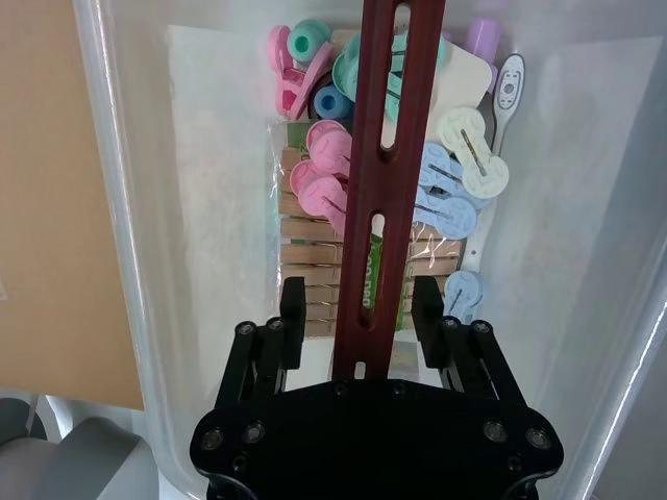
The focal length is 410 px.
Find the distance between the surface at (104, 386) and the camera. about 46.0 cm
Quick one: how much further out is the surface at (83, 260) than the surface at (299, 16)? about 14.6 cm
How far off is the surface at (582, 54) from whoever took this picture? about 23.6 cm
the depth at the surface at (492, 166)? about 23.8 cm
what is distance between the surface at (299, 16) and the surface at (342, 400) about 23.2 cm
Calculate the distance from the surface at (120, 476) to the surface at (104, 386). about 12.5 cm
